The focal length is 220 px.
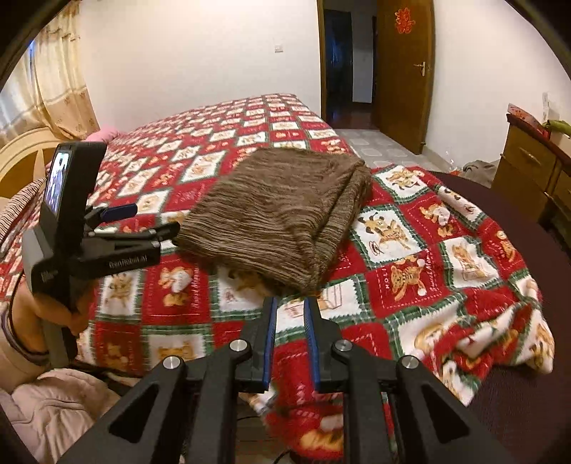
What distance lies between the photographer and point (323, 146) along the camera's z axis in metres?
0.46

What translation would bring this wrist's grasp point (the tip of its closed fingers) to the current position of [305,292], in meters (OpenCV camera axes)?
(0.014, 0.003, 0.050)

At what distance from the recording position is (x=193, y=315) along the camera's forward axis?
0.22 m

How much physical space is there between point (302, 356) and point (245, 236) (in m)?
0.14

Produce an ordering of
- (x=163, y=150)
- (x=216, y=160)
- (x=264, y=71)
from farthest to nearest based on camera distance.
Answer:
(x=264, y=71), (x=163, y=150), (x=216, y=160)

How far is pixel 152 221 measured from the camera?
0.31 m

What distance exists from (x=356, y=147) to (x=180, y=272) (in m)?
2.15

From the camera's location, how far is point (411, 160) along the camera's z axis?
177.5cm

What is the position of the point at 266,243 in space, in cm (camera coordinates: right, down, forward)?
(-2.1, -0.2, 21.2)

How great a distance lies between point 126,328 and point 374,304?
28.2cm

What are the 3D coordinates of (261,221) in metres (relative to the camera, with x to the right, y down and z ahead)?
(-0.029, -0.026, 0.237)

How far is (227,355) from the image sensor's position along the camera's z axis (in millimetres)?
72

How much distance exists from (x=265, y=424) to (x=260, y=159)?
13.33 inches

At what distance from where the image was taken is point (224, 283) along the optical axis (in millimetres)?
240

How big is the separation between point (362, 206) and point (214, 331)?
23.0cm

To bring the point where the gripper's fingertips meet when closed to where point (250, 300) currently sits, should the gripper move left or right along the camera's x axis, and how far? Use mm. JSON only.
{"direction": "left", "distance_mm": 41}

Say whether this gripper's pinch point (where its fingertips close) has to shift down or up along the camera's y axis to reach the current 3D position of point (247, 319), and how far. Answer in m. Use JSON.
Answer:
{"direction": "down", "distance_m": 0.040}

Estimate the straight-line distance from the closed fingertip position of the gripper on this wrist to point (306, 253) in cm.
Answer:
6.3

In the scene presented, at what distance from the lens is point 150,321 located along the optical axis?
0.21m

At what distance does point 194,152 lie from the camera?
0.52 m

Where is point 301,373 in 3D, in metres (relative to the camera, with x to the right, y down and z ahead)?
(0.009, 0.087, 0.133)

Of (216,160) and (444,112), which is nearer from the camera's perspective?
(216,160)

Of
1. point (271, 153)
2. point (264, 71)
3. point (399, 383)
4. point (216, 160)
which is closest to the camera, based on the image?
point (399, 383)

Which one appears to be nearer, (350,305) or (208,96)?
(350,305)

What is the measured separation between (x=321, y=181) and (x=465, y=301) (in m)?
0.21

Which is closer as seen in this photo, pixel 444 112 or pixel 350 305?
pixel 350 305

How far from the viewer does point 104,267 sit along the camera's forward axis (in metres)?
0.12
